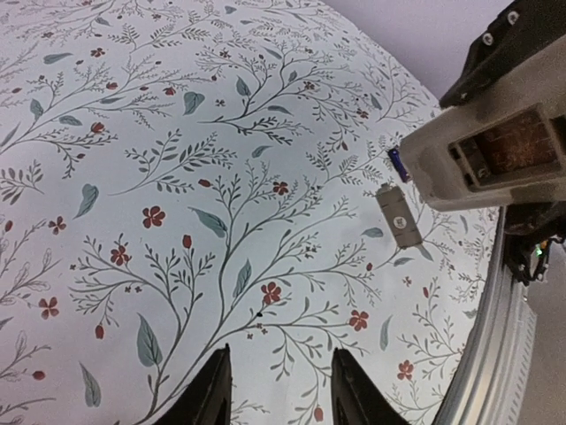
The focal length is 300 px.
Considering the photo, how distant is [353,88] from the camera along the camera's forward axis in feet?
1.249

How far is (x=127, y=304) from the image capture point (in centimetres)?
16.0

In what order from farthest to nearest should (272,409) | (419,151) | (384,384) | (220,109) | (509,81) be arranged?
(220,109) > (384,384) > (272,409) > (419,151) > (509,81)

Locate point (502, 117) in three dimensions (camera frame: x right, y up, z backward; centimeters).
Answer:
(7.6, 3.1, -8.1)

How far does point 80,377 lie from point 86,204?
11.2cm

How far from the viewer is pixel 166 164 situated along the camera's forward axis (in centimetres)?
21.7

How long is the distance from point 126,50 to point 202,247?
230 mm

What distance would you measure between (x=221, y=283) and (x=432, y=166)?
0.144 metres

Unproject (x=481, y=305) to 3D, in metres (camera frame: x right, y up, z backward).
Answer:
(0.230, -0.111, -0.282)

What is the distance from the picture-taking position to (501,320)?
0.933 ft

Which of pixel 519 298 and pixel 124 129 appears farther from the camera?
pixel 519 298

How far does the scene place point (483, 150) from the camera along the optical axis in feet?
0.338

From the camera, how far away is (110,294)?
0.519 feet

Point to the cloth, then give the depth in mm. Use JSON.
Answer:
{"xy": [292, 212], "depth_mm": 240}

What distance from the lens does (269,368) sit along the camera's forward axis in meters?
0.174

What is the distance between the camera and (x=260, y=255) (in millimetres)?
212

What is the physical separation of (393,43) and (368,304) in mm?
560

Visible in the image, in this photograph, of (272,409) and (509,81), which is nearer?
(509,81)

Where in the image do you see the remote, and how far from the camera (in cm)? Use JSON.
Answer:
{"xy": [482, 155], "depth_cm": 10.5}
